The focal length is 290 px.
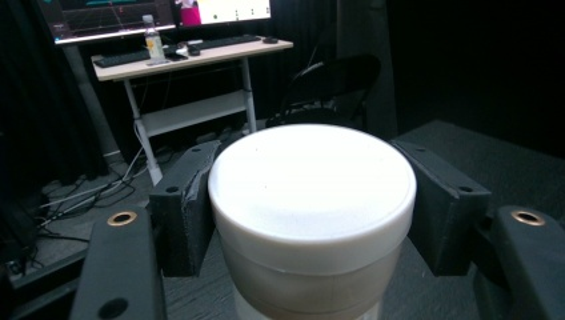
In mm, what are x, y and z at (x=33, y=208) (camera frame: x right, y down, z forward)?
(-1309, 254, 1509)

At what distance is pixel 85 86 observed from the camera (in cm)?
174.9

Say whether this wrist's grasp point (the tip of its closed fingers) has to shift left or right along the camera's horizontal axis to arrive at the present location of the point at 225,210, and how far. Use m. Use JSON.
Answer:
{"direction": "left", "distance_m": 0.024}

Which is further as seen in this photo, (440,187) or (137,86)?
(137,86)

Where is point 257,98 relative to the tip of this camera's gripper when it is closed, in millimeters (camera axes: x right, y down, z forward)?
(-209, -508, 2212)

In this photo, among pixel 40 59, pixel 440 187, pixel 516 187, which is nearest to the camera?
pixel 440 187

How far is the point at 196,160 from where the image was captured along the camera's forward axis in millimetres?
93

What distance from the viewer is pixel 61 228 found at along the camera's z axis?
4.872ft

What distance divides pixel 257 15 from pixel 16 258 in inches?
70.06

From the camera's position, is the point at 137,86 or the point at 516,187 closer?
the point at 516,187

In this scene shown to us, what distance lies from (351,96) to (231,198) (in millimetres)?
1442

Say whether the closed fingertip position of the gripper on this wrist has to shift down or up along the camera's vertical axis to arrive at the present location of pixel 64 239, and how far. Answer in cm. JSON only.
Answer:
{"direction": "down", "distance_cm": 37.8}

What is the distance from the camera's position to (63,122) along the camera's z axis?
168.3cm

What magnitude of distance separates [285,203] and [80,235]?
1.731m

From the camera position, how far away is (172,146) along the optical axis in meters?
2.237

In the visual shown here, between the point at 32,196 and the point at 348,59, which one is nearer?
the point at 348,59

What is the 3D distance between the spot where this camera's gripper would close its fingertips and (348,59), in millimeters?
1011

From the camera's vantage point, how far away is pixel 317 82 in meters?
1.060

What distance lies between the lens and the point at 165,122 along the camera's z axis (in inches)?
72.41

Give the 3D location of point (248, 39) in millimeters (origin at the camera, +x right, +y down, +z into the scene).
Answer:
(-209, -738, 1761)

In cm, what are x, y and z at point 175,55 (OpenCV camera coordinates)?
(-55.4, -54.1, 148.5)

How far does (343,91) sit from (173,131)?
147.2 cm

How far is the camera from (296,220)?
0.234 feet

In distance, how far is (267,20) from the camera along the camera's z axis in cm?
207.3

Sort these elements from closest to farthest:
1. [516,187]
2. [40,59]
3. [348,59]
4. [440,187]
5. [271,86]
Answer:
[440,187], [516,187], [348,59], [40,59], [271,86]

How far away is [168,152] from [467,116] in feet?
6.217

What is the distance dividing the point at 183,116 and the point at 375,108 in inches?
47.47
